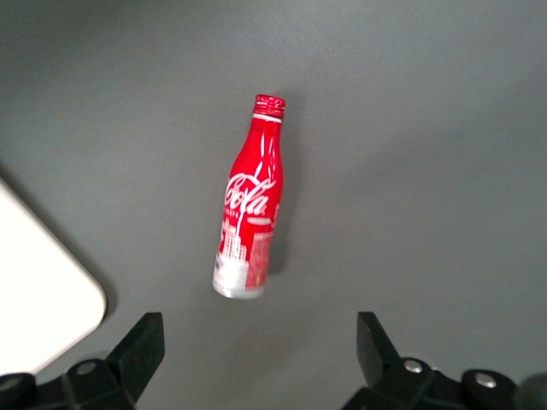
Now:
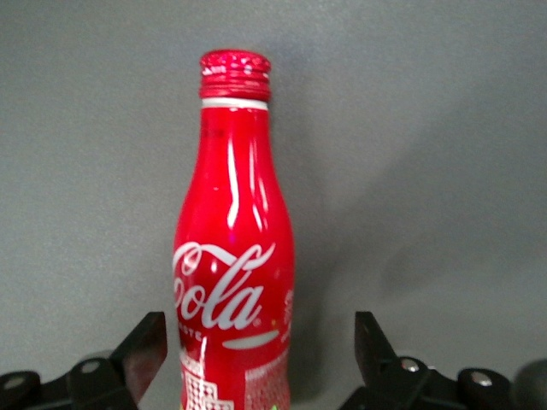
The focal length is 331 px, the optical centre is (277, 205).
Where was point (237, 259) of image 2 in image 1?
[260, 183]
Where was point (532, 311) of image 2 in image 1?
[395, 242]
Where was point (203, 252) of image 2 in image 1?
[246, 178]
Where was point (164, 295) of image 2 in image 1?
[211, 206]
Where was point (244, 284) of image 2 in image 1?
[261, 194]
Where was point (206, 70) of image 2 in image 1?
[258, 102]
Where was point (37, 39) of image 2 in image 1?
[171, 67]
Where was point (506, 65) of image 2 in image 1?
[395, 118]
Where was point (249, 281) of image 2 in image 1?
[263, 193]
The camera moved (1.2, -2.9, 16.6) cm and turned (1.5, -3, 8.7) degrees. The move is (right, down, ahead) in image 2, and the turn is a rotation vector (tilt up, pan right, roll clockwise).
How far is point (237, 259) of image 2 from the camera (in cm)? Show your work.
Match in image 1: (260, 183)
Lens distortion: small
With the camera's turn undone = (260, 183) rotated by (-1.5, 3, -8.7) degrees = (275, 193)
Disparity in y = 193 − 259 = -66 px
Pixels from centre = 193 − 205 = -12 px
Depth = (focal length × move down − pixels from centre × move ahead) ÷ disparity = (331 × (-2.9) − (-12) × 16.6) ÷ (-66) = (-959.9 − (-199.2)) ÷ (-66) = -760.7 ÷ (-66) = 11.5 cm
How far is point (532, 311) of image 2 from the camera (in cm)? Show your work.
Match in image 1: (395, 242)
Lens distortion: small
With the camera's turn undone = (395, 242) rotated by (-1.5, 3, -8.7) degrees = (420, 232)
Disparity in x = 420 − 532 = -112 px
Pixels from centre = 420 − 277 = 143 px
Depth = (focal length × move right − pixels from centre × move ahead) ÷ disparity = (331 × 1.2 − 143 × 16.6) ÷ (-112) = (397.2 − 2373.8) ÷ (-112) = -1976.6 ÷ (-112) = 17.6 cm
